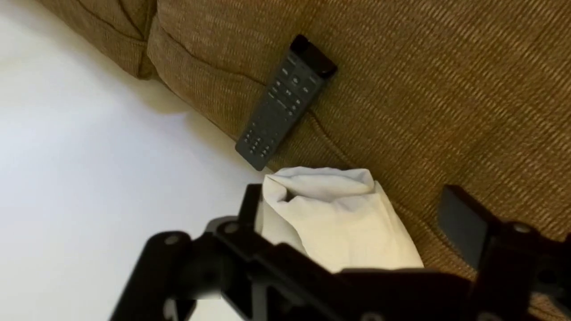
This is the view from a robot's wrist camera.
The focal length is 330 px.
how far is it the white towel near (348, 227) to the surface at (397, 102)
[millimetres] 113 millimetres
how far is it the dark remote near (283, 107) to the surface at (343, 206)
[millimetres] 117 millimetres
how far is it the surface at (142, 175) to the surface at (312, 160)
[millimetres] 276 millimetres
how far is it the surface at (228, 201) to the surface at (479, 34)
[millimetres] 375 millimetres
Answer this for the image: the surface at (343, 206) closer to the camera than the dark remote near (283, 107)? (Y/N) Y
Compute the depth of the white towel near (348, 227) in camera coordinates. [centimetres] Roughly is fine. 27 centimetres
